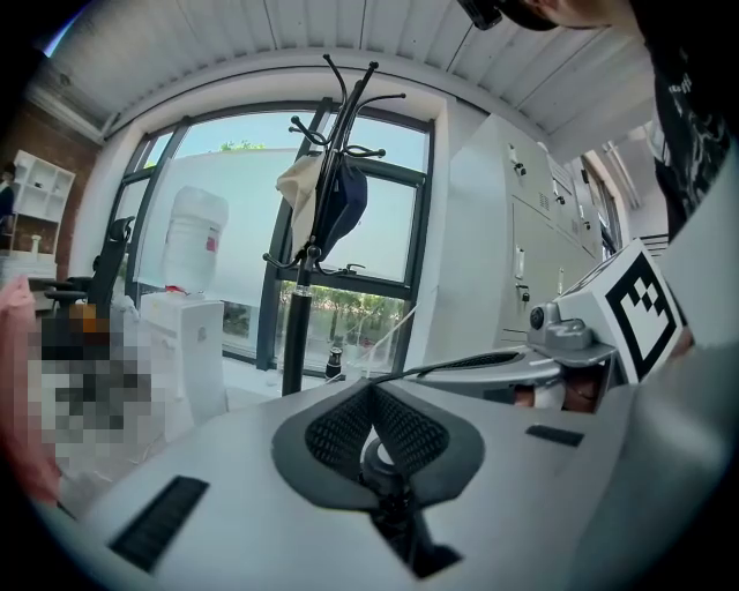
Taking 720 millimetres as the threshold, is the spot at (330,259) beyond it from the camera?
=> Yes
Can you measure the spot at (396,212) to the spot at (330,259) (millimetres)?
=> About 546 millimetres
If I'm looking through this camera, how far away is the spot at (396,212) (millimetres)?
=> About 1116 millimetres
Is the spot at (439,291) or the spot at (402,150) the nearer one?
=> The spot at (439,291)
